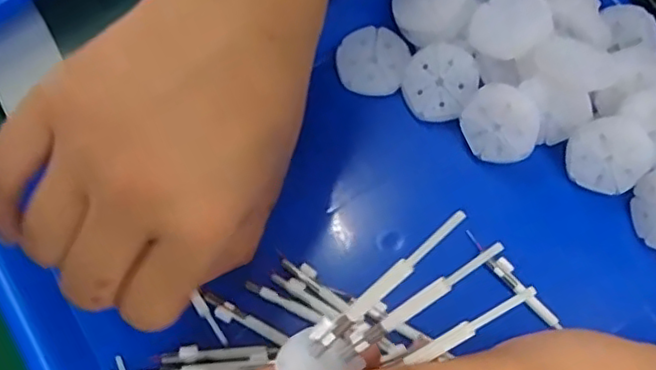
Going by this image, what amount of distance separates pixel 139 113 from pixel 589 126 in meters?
0.199

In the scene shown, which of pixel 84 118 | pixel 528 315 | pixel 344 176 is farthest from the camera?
pixel 344 176

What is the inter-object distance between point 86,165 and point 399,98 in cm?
16.5

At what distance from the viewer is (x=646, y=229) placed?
0.934 ft

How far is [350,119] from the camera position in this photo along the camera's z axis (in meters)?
0.322

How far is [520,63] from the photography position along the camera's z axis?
29.5 cm

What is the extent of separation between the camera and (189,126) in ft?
0.722

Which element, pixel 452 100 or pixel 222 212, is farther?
pixel 452 100

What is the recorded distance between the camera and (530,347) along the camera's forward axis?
18.1 centimetres

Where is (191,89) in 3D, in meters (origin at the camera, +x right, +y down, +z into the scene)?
(-0.047, -0.033, 0.222)

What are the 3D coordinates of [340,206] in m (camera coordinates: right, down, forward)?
(0.006, 0.011, 0.303)

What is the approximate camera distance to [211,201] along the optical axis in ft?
0.728

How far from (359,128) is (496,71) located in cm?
7.3

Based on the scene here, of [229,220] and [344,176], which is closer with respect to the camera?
[229,220]

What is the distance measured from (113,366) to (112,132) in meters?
0.122

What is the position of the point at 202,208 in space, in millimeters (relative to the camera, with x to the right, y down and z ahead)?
(-44, 9, 221)

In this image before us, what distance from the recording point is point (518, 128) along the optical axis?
11.45 inches

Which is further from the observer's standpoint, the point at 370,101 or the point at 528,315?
the point at 370,101

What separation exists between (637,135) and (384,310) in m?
0.141

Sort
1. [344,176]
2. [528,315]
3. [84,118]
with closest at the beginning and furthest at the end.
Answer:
1. [84,118]
2. [528,315]
3. [344,176]

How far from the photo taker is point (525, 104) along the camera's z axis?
28.7 cm

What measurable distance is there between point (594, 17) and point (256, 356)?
8.80 inches

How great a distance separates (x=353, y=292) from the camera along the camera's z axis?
11.25 inches
